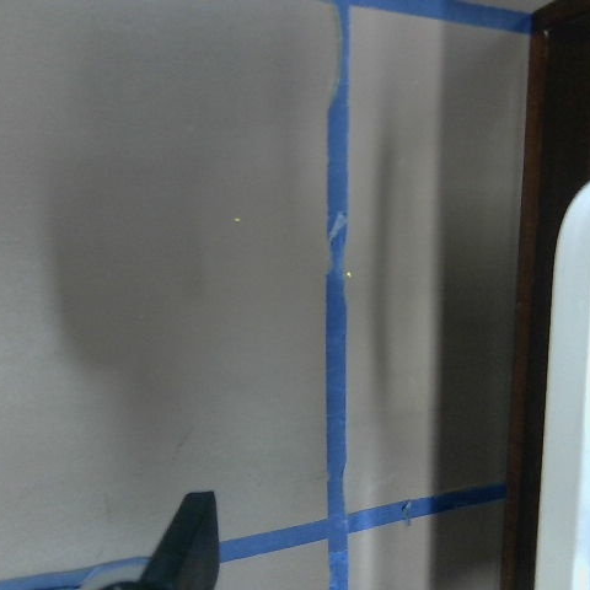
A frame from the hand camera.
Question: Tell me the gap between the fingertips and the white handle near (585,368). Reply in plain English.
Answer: The white handle near (585,368) sits 6.6 centimetres from the gripper's fingertips.

